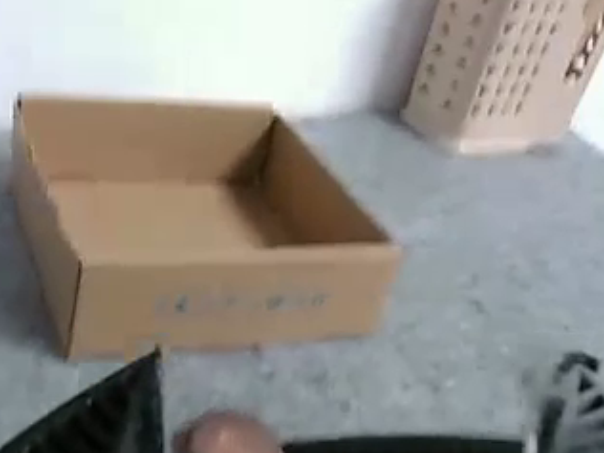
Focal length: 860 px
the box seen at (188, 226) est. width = 6.6 in
